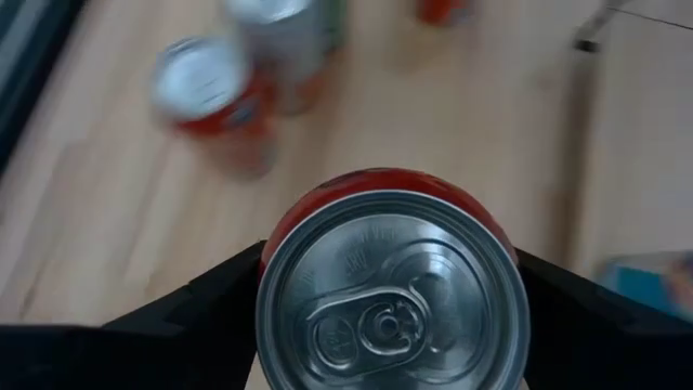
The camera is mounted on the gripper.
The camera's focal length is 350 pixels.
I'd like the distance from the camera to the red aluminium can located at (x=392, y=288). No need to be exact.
~7 cm
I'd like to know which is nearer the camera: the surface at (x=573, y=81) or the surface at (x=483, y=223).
The surface at (x=483, y=223)
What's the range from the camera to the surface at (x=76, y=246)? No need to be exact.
~30 cm
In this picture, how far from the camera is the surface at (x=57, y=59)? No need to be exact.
~34 cm
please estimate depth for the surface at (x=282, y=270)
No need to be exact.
~7 cm
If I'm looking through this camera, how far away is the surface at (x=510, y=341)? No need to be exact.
~7 cm
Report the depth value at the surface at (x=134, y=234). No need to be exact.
~30 cm
